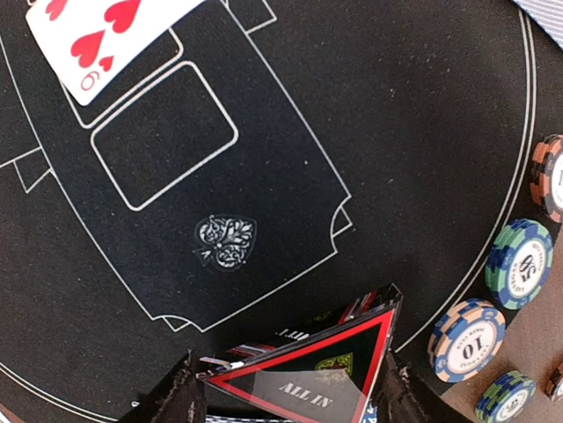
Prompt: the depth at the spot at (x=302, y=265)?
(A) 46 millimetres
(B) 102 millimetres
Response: B

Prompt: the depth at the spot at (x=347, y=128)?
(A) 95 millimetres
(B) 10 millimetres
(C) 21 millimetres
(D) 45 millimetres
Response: A

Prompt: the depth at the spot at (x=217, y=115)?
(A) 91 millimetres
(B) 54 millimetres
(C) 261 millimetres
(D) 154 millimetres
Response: A

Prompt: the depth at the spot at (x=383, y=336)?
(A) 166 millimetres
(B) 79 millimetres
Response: B

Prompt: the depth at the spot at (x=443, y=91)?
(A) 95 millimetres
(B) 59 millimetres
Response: A

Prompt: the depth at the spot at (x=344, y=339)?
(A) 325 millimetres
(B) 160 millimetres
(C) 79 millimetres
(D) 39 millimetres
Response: C

